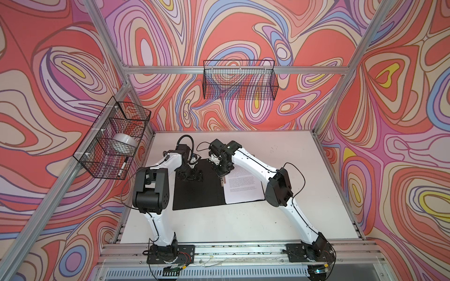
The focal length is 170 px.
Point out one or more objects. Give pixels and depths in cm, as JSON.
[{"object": "white bowl in basket", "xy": [130, 144], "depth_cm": 72.1}]
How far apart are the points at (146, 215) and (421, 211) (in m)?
0.925
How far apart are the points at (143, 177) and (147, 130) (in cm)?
79.1
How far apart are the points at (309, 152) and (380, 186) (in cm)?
42.2
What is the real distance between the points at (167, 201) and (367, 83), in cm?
102.6
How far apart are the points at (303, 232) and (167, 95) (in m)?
1.006
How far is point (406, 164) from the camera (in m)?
0.639
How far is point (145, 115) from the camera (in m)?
0.892
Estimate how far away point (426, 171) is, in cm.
57.4
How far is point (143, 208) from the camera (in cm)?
52.4
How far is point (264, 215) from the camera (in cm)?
86.6
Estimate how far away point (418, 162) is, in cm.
60.3
